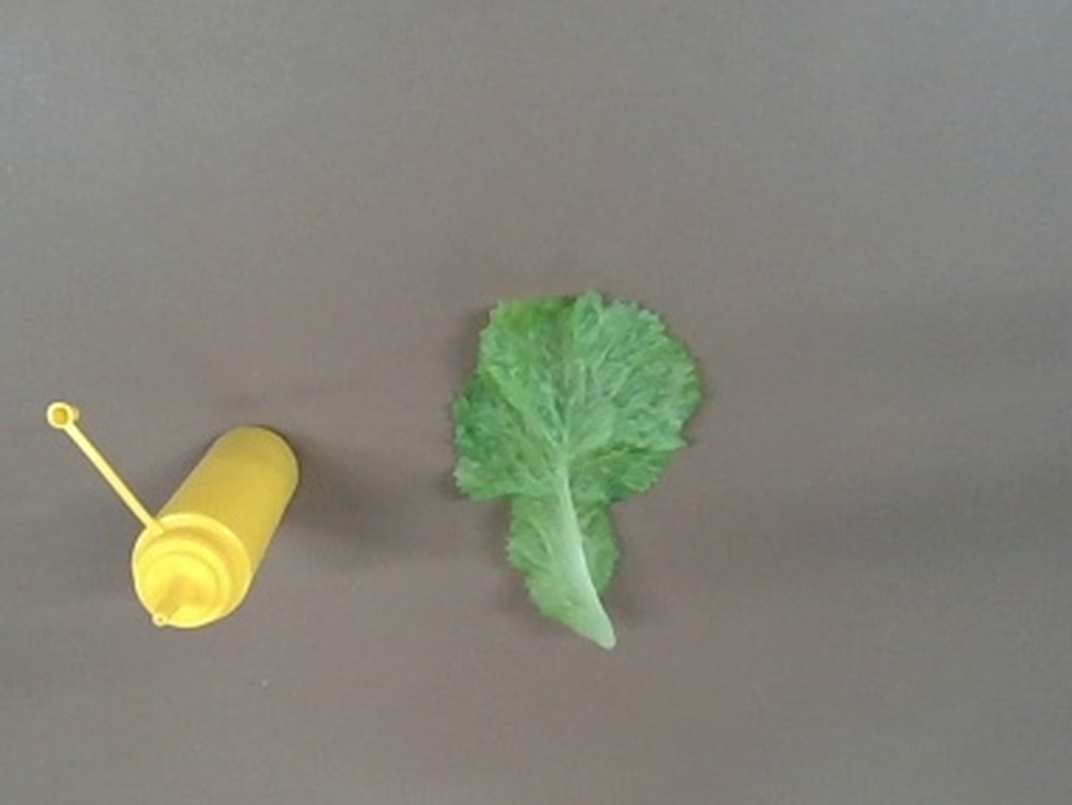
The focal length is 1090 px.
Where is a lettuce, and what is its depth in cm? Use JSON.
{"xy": [569, 437], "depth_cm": 52.3}
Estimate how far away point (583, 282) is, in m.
0.52
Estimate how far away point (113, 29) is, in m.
0.49
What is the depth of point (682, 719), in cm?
59.7
